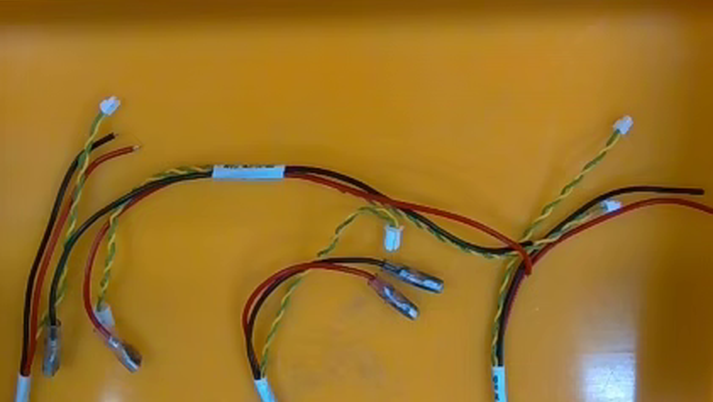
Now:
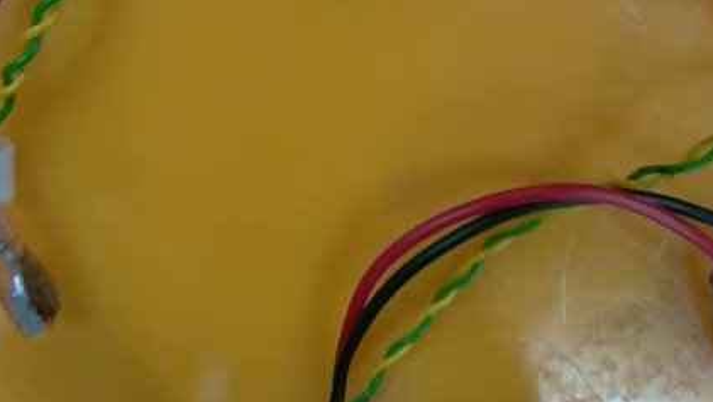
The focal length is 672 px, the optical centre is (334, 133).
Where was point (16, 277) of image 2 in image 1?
[123, 351]
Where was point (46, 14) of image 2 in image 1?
[109, 262]
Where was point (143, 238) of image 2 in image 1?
[163, 324]
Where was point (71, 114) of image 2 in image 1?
[126, 288]
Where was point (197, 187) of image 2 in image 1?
[176, 300]
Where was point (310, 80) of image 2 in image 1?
[202, 253]
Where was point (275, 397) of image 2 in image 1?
[233, 371]
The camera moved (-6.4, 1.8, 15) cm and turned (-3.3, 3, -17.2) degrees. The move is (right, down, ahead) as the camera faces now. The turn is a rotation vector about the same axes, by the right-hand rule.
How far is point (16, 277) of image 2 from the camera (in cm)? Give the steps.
Same point in image 1: (123, 351)
Lens distortion: small
With the camera's turn undone = (123, 351) rotated by (3.3, -3, 17.2) degrees = (37, 236)
Disparity in y = 236 - 277 = -41 px
Pixels from centre = 236 - 133 = 103 px
Depth = (focal length * move down - pixels from centre * move ahead) / disparity = (672 * 1.8 - 103 * 15) / (-41) = (1209.6 - 1545) / (-41) = -335.4 / (-41) = 8.2 cm
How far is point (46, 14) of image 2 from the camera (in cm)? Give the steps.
Same point in image 1: (109, 262)
Lens distortion: small
With the camera's turn undone = (109, 262) rotated by (3.3, -3, 17.2) degrees = (48, 147)
Disparity in y = 147 - 14 = 133 px
Pixels from centre = 147 - 133 = 14 px
Depth = (focal length * move down - pixels from centre * move ahead) / disparity = (672 * 1.8 - 14 * 15) / 133 = (1209.6 - 210) / 133 = 999.6 / 133 = 7.5 cm
